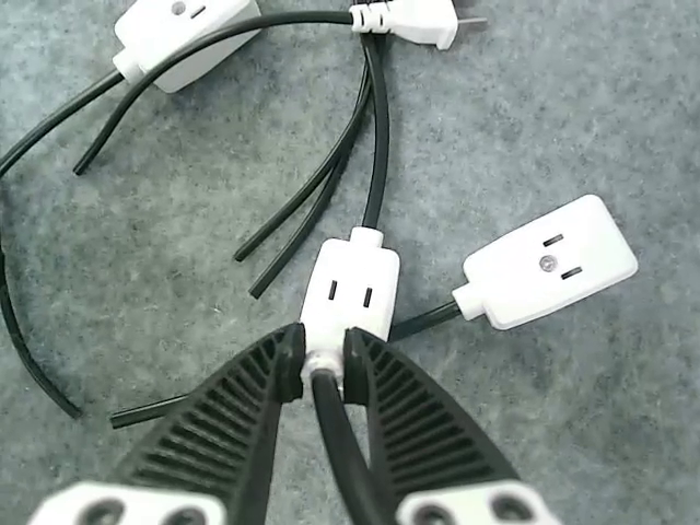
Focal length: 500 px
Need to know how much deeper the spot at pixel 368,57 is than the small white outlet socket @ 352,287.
1.5 in
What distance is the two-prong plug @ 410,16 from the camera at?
7.3 in
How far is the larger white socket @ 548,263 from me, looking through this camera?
6.4 in
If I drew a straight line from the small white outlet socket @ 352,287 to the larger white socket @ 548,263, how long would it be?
2.6 in
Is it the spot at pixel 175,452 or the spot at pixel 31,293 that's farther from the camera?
the spot at pixel 31,293
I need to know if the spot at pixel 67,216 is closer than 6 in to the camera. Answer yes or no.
no
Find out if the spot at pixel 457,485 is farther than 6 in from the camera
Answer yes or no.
no
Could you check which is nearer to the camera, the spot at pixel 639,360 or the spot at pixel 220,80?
the spot at pixel 639,360
